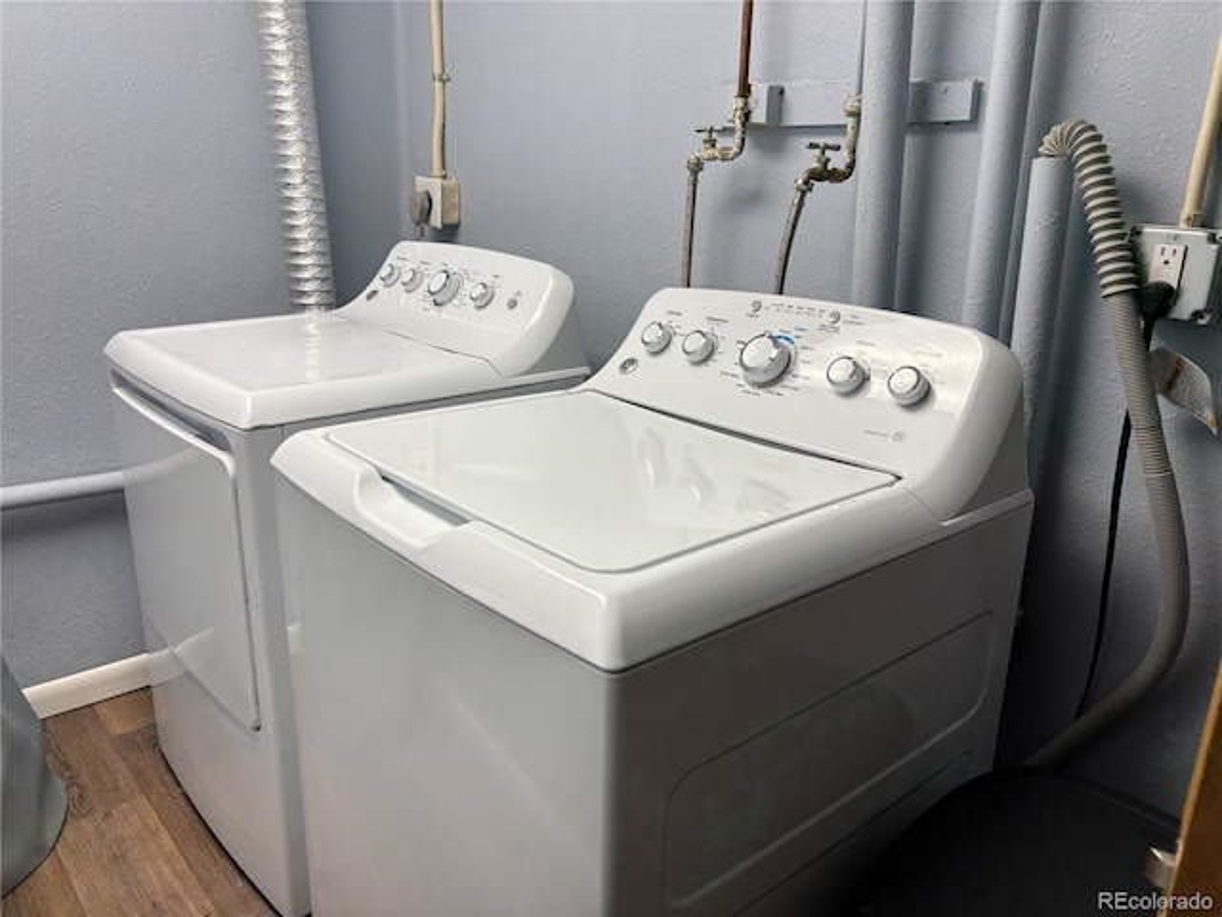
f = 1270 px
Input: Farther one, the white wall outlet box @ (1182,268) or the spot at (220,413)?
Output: the spot at (220,413)
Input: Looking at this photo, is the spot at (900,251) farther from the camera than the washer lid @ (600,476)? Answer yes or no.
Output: yes
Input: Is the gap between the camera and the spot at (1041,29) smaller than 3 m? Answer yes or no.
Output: yes
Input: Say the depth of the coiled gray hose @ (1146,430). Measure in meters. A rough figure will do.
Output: 1.53 m
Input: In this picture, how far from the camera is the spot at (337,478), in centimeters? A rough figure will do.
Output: 147 cm
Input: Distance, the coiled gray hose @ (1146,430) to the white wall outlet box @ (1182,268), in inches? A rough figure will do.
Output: 8 in
